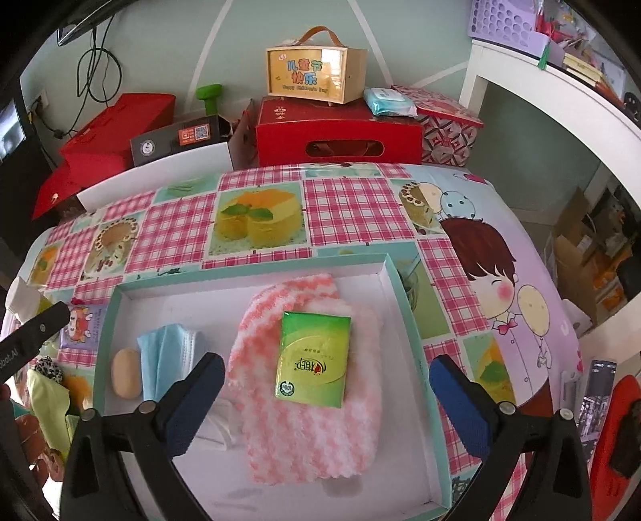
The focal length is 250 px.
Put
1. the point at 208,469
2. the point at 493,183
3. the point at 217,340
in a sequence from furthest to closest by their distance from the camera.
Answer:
1. the point at 493,183
2. the point at 217,340
3. the point at 208,469

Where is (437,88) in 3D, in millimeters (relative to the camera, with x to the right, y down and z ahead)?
(336, -579, 506)

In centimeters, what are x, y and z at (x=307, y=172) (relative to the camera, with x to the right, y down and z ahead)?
(-2.6, -16.5, 34.2)

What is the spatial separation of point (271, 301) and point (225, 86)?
651 mm

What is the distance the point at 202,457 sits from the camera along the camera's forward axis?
5.71 inches

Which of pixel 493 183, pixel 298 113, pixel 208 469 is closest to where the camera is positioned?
pixel 208 469

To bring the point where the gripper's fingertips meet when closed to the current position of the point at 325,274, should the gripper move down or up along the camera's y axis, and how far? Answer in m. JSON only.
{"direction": "up", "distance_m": 0.044}

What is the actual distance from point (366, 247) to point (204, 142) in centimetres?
34.2

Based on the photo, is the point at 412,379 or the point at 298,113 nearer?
the point at 412,379

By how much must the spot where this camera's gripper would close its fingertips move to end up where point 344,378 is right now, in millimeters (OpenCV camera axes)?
(12, 27, 25)

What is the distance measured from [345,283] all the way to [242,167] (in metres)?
0.345

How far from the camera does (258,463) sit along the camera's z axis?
145mm

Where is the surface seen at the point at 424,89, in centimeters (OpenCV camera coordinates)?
(29.1, -56.6, 51.1)

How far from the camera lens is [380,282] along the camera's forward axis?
238mm

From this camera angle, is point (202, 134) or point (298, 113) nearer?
point (202, 134)

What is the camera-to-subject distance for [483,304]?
0.746 feet

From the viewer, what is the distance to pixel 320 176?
0.336 meters

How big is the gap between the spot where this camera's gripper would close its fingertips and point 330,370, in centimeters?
3.4

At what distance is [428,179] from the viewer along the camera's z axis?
348 mm

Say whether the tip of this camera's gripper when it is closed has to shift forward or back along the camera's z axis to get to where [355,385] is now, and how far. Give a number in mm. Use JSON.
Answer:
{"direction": "forward", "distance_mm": 30}

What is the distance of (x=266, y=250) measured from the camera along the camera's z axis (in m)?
0.262

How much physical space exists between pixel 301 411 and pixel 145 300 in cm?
20.3

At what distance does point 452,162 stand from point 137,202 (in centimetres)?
71.6

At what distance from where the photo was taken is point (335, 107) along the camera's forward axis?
1.423ft

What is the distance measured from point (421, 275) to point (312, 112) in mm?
389

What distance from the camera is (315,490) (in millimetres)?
138
